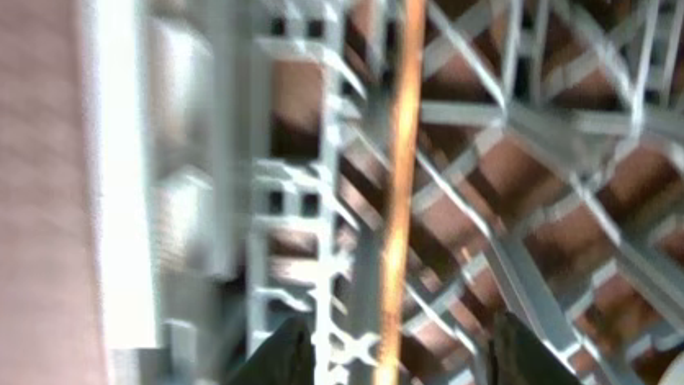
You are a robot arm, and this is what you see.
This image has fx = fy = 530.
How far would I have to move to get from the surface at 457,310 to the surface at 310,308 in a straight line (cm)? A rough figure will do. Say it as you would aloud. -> six centimetres
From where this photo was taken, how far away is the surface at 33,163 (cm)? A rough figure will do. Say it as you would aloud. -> twenty-three centimetres
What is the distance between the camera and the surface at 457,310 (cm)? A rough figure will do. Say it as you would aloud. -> twenty-four centimetres
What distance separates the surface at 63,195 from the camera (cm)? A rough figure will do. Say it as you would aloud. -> twenty-four centimetres
